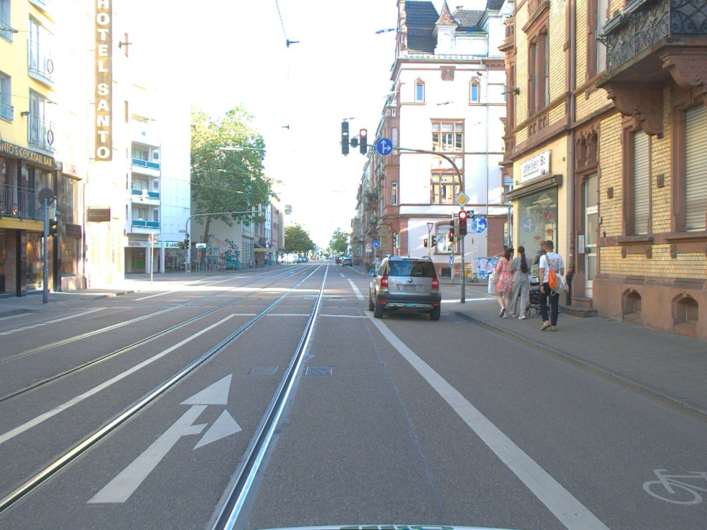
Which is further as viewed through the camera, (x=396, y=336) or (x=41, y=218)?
(x=41, y=218)

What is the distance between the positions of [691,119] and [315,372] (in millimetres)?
8457

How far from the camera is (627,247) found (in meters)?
15.1

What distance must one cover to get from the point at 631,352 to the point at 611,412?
4.81 m

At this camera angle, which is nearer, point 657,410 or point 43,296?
point 657,410

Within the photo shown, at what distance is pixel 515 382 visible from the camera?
9012 mm

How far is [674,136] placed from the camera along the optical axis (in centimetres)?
1313

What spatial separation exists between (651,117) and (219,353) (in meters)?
9.01

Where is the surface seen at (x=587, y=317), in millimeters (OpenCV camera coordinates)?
(5464, 1173, 16629)

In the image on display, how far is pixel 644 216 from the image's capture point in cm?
1479

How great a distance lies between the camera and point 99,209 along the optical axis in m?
34.2

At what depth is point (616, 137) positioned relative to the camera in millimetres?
15780

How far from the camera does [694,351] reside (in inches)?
429

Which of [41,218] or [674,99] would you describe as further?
[41,218]

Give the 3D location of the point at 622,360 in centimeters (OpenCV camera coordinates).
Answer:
(404, 137, 1069)

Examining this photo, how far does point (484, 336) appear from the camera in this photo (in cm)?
1546

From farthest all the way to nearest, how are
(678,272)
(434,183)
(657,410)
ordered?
1. (434,183)
2. (678,272)
3. (657,410)

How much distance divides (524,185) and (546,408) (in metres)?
15.8

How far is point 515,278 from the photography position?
17.6 meters

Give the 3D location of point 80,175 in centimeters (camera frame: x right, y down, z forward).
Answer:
(-1260, -397, 3303)

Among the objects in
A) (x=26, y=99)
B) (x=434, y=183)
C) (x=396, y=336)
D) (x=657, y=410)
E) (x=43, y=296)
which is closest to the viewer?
(x=657, y=410)

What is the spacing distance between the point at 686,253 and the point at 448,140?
47.0 meters

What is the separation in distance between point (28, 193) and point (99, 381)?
22.9 metres
